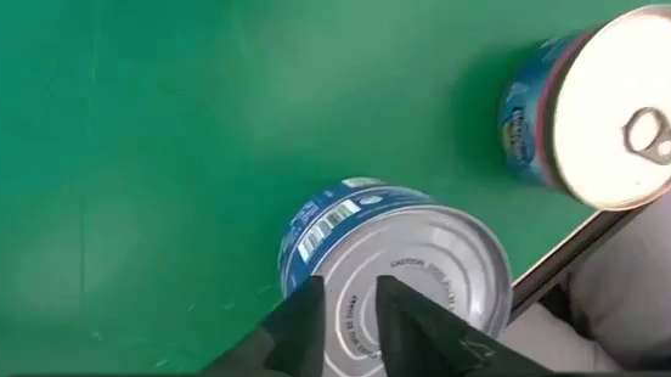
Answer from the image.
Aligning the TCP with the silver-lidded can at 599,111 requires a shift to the right.
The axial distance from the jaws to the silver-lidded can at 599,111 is 7.0 cm.
